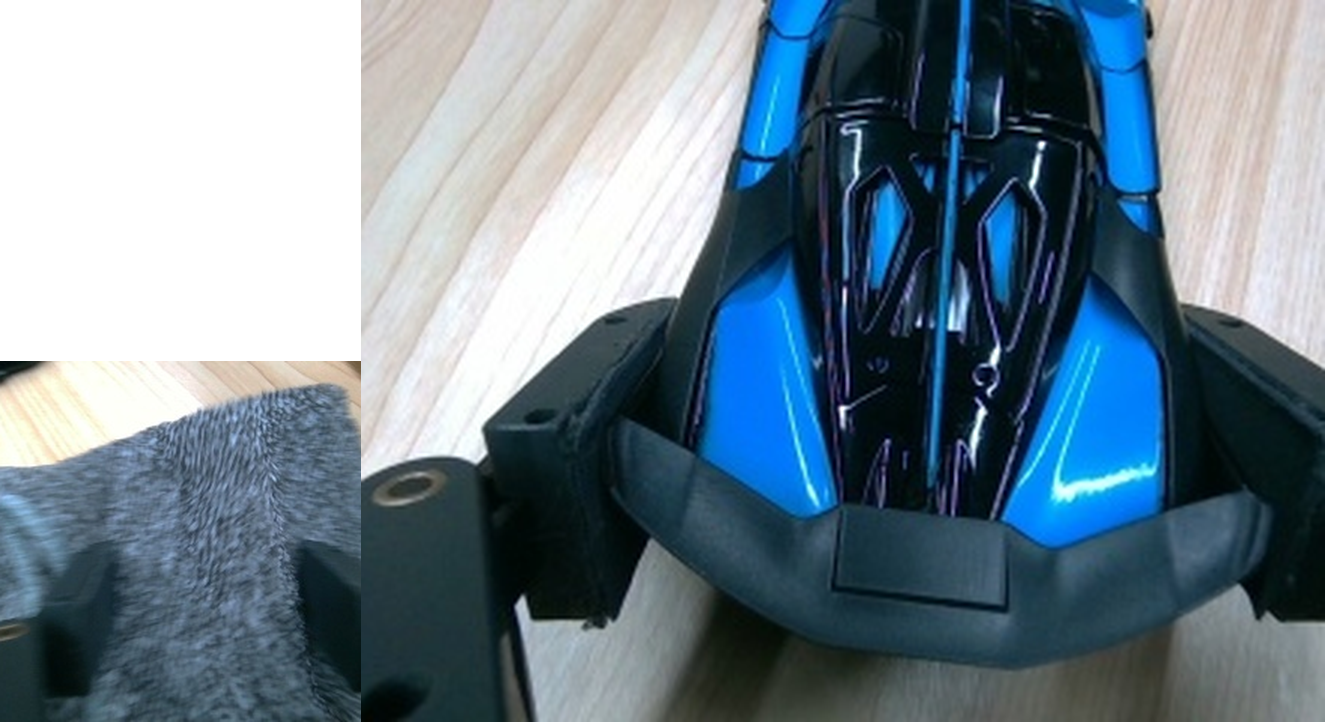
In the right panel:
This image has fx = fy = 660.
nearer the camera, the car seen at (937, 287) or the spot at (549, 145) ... The car seen at (937, 287).
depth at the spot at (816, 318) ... 80 millimetres.
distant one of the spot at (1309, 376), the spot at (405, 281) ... The spot at (405, 281).
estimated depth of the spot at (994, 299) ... 78 millimetres.
